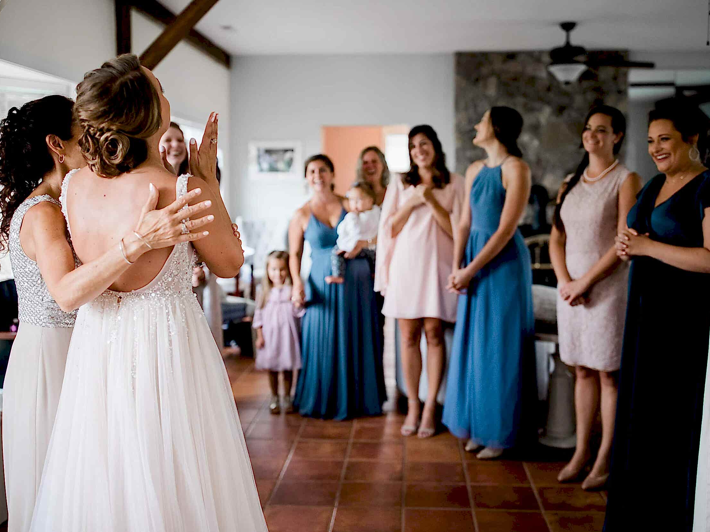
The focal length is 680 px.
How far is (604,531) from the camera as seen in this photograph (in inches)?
93.5

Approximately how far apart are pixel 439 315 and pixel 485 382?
0.48 m

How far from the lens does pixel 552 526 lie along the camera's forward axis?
8.65 feet

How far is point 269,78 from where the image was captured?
332 inches

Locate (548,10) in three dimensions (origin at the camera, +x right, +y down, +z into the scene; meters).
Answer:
(1.81, -2.39, 6.43)

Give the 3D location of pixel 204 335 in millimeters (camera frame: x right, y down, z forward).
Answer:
(-379, 176, 1718)

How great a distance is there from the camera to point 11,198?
210 cm

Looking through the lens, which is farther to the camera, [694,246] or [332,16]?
[332,16]

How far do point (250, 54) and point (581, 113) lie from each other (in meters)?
4.07

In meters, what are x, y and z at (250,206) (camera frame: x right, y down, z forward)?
(-1.31, -0.75, 8.50)

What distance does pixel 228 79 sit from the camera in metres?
8.36

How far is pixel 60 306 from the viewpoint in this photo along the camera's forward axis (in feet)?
5.19

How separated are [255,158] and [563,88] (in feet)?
12.6

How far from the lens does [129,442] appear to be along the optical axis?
5.18 feet

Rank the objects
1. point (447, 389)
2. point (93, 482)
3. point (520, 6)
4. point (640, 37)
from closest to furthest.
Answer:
point (93, 482), point (447, 389), point (520, 6), point (640, 37)

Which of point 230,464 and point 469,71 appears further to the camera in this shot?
point 469,71

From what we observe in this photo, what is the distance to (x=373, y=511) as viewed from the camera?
2789 mm

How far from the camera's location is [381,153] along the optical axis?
4.46 m

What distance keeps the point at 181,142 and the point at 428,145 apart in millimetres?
1292

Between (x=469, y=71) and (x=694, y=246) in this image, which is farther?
(x=469, y=71)

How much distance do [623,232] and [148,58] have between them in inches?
128

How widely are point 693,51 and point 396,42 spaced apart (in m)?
3.76

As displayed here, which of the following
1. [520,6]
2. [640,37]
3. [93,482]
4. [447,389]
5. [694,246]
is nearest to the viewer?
[93,482]
